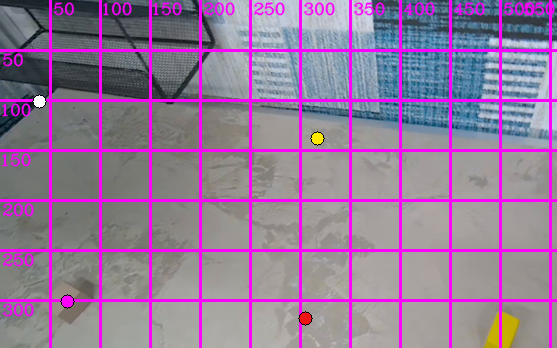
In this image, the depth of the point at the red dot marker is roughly 36.6 centimetres.
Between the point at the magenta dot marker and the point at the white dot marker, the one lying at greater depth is the point at the white dot marker.
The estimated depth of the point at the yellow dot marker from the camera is 53.7 centimetres.
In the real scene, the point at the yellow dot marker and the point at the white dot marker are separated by 59.2 centimetres, point to point.
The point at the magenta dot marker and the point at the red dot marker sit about 24.5 centimetres from each other.
